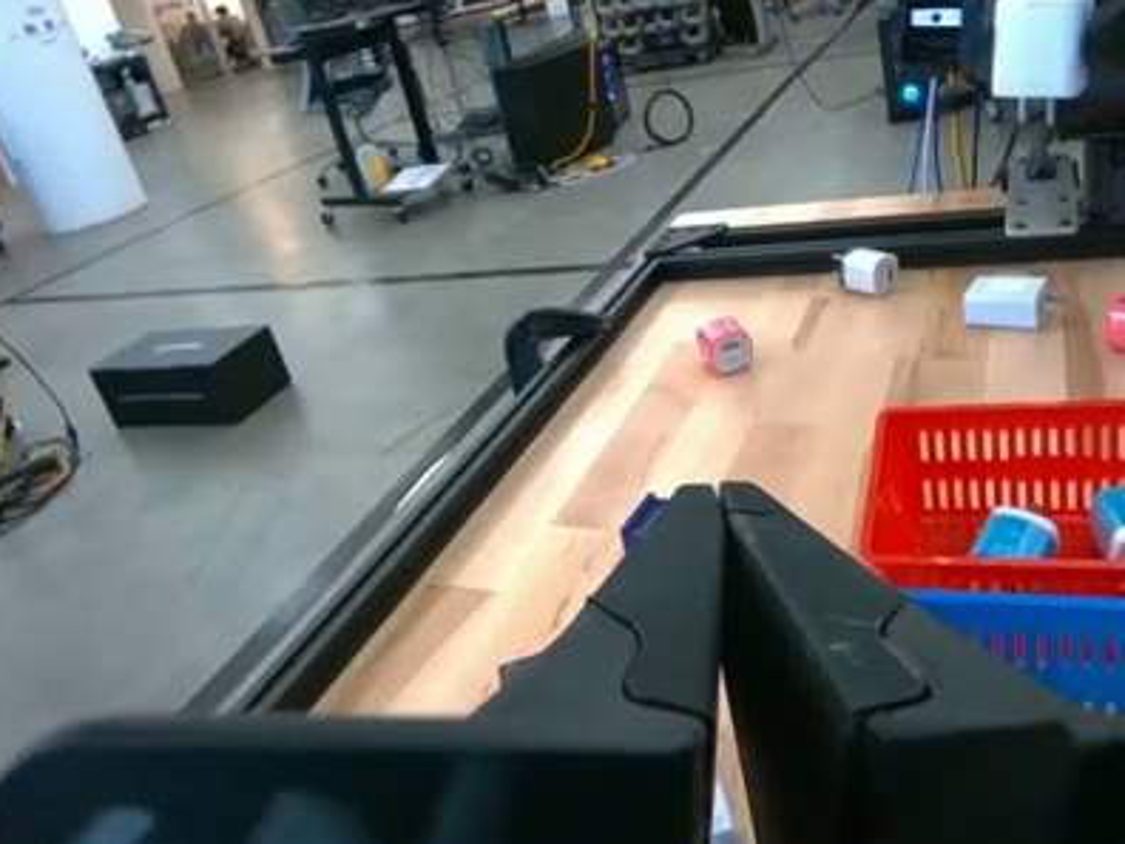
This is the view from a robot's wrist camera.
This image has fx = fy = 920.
What's the span of the black block at [191, 376] along its longest direction in centimeters?
Best guess, 61.9 cm.
Check which of the small white block at [1007, 296] and the red basket at [970, 458] is farther from the camera.
I think the small white block.
